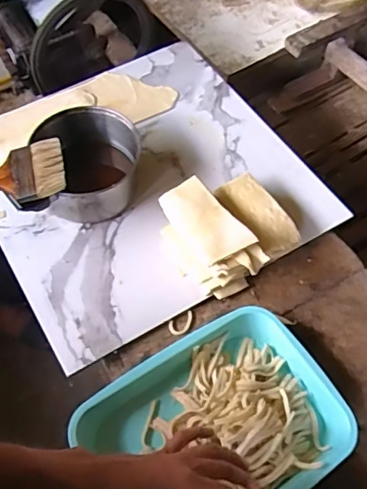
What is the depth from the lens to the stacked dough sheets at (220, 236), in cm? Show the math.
Edge pixels: (173, 188), (248, 285)
Actual span across the line of sight ≈ 17.6 cm
Span in pixels = √((248 − 173)² + (285 − 188)²) = 123 px
Focal length ≈ 520 px
Depth = focal length × actual span / span in pixels = 520 × 17.6 / 123 = 74.4 cm
